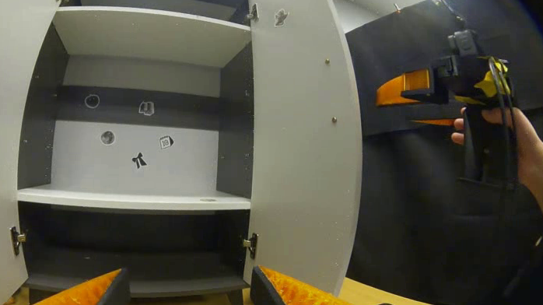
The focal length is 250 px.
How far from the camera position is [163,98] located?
0.637 metres

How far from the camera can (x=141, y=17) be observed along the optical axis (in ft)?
1.351

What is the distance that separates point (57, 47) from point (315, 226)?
0.688 metres

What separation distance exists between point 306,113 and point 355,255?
3.678 ft

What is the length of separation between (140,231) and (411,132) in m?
1.072

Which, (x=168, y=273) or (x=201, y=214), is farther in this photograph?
(x=201, y=214)

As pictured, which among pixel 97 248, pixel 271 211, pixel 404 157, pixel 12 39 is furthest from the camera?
pixel 404 157

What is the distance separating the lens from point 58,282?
273 mm

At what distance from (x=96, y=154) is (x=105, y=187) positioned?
104 millimetres

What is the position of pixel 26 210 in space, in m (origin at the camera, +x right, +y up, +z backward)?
(-0.429, -0.120, -0.280)

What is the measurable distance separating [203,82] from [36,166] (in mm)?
528

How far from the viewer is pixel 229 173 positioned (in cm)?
63.3

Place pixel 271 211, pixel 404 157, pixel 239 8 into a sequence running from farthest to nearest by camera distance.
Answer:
pixel 404 157
pixel 239 8
pixel 271 211

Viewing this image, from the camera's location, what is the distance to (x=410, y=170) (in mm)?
955

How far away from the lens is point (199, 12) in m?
0.610

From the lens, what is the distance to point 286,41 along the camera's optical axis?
41.1 cm

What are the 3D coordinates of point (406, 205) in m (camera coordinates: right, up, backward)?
(0.610, -0.241, -0.960)

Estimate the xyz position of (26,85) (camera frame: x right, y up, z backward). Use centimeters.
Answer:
(-38.8, 13.9, -25.3)

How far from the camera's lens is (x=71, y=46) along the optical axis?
442 millimetres

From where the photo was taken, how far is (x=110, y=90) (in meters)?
0.555

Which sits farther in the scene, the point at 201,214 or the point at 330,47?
the point at 201,214

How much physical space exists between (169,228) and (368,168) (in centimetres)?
93.8

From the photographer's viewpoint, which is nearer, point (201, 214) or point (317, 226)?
point (317, 226)
